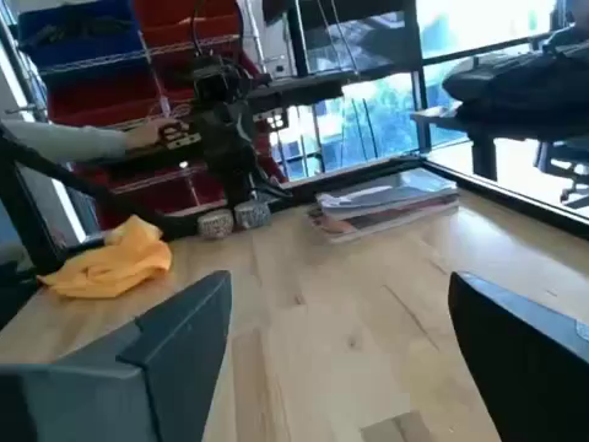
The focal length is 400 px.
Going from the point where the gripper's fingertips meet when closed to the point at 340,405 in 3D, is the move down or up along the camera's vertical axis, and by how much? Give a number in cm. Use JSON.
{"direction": "down", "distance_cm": 12.4}

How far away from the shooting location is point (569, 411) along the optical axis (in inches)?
2.44

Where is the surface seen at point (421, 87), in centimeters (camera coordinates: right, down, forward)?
(124.3, -130.0, 381.3)

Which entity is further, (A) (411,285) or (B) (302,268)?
(B) (302,268)

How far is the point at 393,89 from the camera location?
11.925 feet

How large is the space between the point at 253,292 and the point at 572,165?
206.6 cm

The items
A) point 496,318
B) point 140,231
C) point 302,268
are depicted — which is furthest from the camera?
point 140,231

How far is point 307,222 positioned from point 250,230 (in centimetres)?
10.5

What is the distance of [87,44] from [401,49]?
2734 mm

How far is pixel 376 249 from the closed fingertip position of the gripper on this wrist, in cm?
43.7

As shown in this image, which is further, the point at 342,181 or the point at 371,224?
the point at 342,181

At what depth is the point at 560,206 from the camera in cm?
49.1

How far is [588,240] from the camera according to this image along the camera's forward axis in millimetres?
432

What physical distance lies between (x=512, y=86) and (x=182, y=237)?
1.071 m

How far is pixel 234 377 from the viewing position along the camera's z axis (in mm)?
361

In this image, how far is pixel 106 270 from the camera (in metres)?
0.624

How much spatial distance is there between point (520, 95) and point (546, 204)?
0.823 m

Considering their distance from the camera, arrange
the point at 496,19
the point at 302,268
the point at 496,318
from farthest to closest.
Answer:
the point at 496,19 → the point at 302,268 → the point at 496,318

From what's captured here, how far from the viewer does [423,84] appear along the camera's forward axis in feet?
12.502

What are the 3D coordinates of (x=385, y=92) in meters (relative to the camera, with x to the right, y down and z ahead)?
(0.845, -1.181, 3.617)

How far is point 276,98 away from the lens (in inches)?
24.41

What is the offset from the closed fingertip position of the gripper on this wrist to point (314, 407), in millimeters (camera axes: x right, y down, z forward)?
(0, 127, 200)

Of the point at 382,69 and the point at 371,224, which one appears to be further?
the point at 382,69

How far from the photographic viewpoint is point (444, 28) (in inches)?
142.46

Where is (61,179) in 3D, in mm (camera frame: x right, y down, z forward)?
(-399, -71, 697)

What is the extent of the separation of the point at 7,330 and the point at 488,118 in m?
1.334

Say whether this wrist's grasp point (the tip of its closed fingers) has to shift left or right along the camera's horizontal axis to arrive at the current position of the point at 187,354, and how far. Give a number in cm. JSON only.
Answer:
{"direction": "left", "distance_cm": 3.6}
